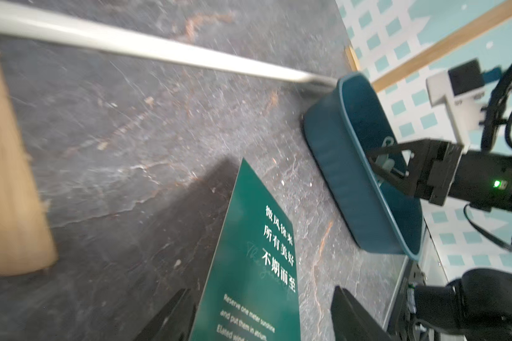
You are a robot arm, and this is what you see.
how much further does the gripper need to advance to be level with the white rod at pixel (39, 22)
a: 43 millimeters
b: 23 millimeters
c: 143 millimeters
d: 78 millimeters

d

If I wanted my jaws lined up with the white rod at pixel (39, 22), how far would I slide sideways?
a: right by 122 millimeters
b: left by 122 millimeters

b

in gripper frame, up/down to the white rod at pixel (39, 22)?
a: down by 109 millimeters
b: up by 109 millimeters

b

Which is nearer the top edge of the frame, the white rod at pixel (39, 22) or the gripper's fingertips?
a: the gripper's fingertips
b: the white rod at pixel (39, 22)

b

